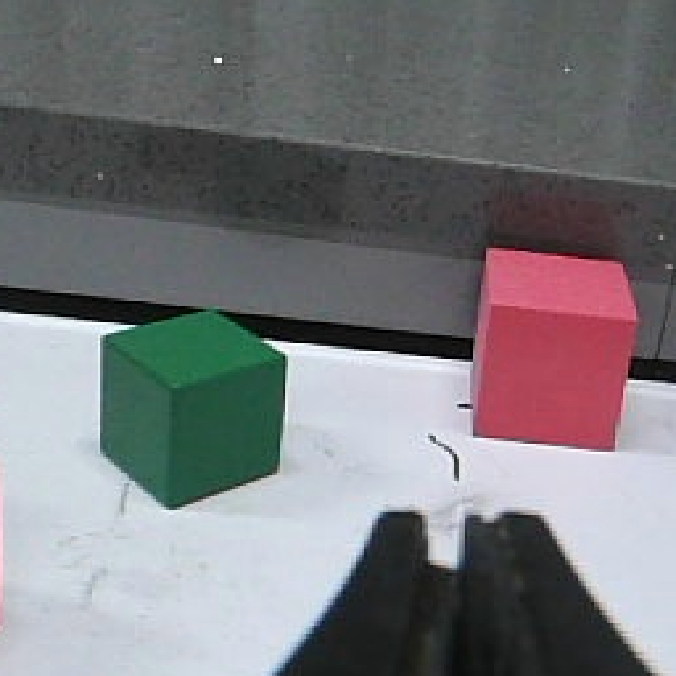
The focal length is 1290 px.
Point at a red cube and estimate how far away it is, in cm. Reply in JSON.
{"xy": [558, 315], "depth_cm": 50.5}
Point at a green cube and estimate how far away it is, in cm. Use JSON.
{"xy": [194, 389], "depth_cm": 44.4}
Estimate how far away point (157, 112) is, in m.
0.561
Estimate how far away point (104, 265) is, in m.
0.582
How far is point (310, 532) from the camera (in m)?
0.456
